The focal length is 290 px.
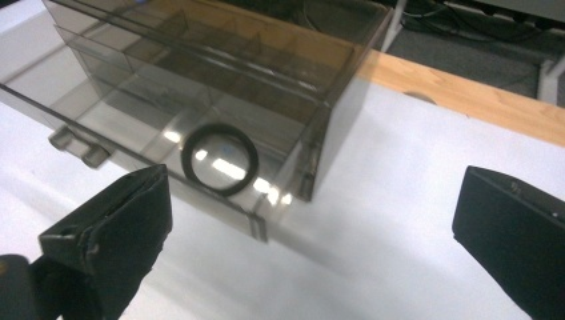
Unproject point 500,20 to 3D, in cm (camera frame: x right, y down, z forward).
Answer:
(134.2, -85.5, 176.7)

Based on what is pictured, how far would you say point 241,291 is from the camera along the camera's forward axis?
0.196m

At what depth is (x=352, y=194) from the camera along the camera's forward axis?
24.4 cm

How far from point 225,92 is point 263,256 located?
0.118m

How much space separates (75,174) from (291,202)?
0.607 ft

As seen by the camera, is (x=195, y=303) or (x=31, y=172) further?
(x=31, y=172)

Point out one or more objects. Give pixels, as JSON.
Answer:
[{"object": "black ring", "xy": [220, 160]}]

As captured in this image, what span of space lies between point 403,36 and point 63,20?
1758 millimetres

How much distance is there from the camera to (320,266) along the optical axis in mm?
208

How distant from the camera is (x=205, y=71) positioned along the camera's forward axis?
7.28 inches

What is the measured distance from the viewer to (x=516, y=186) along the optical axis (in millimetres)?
74

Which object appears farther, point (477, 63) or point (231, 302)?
point (477, 63)

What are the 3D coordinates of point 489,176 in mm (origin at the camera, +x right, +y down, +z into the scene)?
(57, 5, 79)

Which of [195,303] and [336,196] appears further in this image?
[336,196]

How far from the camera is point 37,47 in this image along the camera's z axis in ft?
0.705

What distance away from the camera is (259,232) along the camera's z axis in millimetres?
133

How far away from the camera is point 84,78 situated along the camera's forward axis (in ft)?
0.820

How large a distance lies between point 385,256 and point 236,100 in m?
0.155
